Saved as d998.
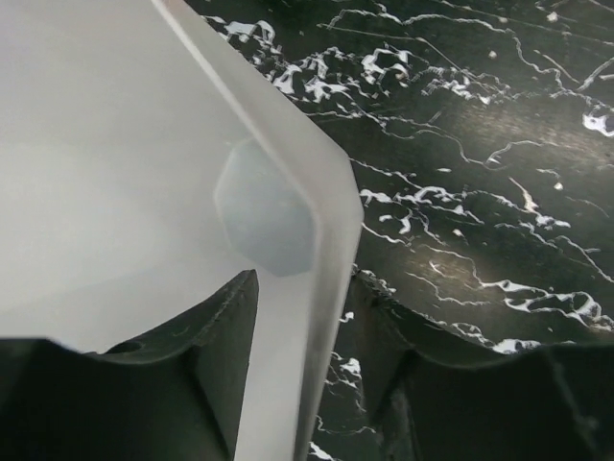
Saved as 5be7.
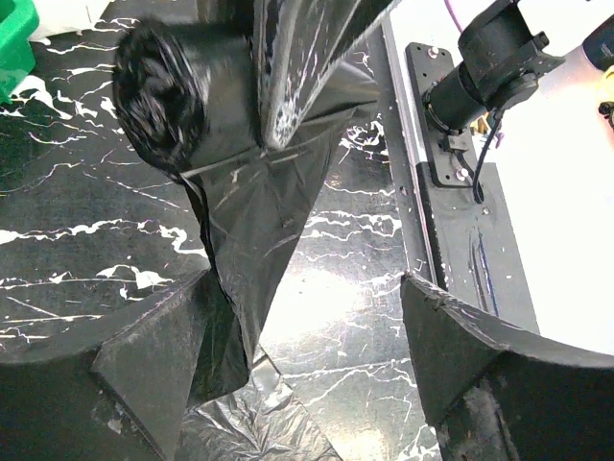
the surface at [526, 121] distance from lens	53.6cm
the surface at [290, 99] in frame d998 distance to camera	36.8cm
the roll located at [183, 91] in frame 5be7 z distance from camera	7.6cm
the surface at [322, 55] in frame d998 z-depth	35.2cm
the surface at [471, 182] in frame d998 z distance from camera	33.8cm
